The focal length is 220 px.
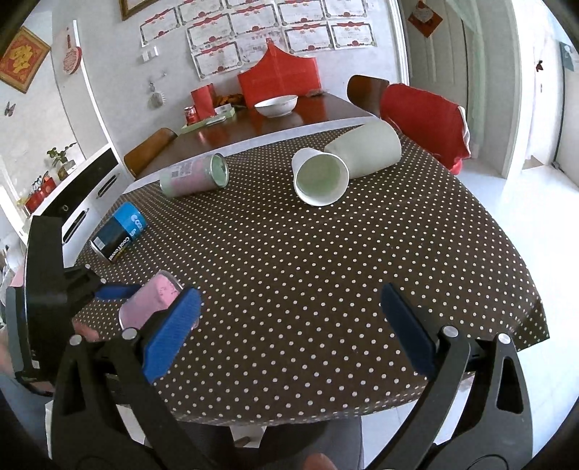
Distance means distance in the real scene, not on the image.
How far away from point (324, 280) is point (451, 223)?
0.597 feet

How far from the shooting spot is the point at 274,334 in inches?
7.42

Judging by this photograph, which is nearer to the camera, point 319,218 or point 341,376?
point 341,376

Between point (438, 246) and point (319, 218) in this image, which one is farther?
point (319, 218)

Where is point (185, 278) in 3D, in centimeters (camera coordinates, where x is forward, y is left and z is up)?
(26.2, 13.8, -7.3)

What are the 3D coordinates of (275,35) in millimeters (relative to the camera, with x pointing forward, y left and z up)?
(965, 90, 1109)

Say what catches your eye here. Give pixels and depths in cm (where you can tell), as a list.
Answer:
- white bowl (275, 105): 73.3 cm
- white cabinet (83, 188)
- wooden dining table (274, 126)
- soda can (190, 114): 106.2 cm

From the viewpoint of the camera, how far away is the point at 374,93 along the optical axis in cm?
81.5

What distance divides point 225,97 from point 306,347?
1.316 meters

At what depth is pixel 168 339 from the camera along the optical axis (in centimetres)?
7.4

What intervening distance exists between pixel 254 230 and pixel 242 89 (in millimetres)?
1023

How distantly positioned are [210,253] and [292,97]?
2.532 feet

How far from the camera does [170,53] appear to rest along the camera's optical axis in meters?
0.931

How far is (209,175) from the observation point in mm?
380

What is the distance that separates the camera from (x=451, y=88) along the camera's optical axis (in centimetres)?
144.7

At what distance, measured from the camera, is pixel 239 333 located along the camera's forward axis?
0.195 metres

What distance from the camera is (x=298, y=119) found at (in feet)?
2.251

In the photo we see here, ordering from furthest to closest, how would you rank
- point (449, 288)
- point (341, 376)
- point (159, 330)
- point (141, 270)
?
point (141, 270) → point (449, 288) → point (341, 376) → point (159, 330)
